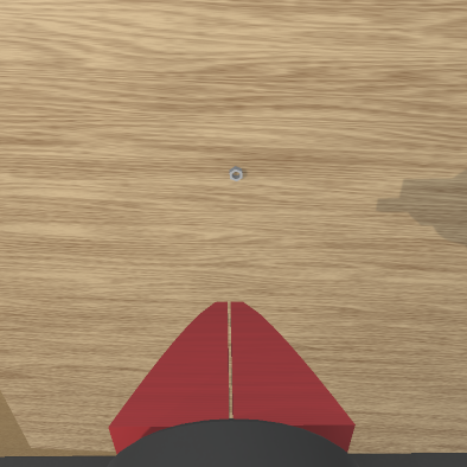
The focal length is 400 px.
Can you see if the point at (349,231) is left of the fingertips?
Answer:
No.
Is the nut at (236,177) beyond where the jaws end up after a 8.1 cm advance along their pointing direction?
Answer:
Yes.
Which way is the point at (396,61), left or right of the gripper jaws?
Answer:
right
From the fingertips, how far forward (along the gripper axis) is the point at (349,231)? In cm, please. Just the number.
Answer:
16.8
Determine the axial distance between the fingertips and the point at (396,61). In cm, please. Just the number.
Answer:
16.0
